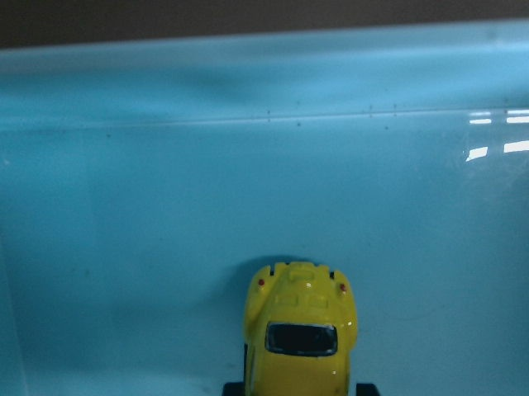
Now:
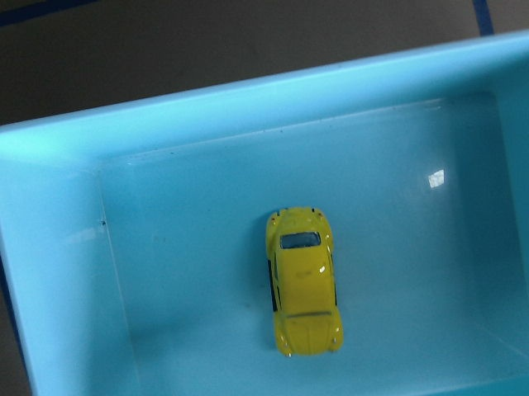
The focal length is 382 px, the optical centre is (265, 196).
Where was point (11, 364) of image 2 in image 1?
out of view
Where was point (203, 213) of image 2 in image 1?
[152, 241]
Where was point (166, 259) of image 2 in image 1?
[88, 302]
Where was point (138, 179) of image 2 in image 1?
[52, 171]
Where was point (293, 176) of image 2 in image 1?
[308, 204]
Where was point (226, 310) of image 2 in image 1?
[173, 390]
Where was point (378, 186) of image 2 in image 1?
[448, 240]
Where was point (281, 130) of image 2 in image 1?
[299, 122]
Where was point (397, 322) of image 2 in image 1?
out of view
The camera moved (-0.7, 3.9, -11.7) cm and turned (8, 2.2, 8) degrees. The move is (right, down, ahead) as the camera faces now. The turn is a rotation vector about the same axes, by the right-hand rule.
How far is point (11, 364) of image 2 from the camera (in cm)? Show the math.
Same point in image 1: out of view, so can't triangulate
Depth by eye ≈ 28.9 cm
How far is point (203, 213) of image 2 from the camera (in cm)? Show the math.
Same point in image 1: (152, 241)
Lens distortion: small
Corrected for the turn = (152, 241) rotated by (-8, -2.2, -8) degrees = (144, 314)
Disparity in y = 314 − 213 = 101 px
Pixels from centre = 314 − 196 = 118 px
Depth = (focal length × move down − pixels from centre × move ahead) ÷ disparity = (382 × 3.9 − 118 × (-11.7)) ÷ 101 = (1489.8 − (-1380.6)) ÷ 101 = 2870.4 ÷ 101 = 28.4 cm
